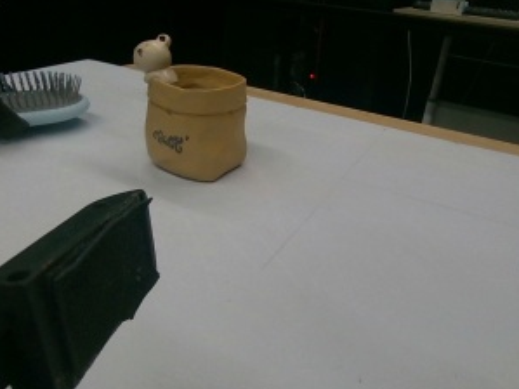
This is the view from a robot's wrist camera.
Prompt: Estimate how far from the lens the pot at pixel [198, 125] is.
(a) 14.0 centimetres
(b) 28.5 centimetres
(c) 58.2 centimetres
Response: (b) 28.5 centimetres

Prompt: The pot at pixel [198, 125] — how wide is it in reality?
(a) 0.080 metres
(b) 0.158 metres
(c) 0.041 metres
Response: (a) 0.080 metres

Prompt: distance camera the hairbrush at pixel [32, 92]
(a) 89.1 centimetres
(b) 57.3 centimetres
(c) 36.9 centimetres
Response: (c) 36.9 centimetres

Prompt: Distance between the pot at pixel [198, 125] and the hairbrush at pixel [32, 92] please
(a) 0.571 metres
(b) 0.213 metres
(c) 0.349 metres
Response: (b) 0.213 metres

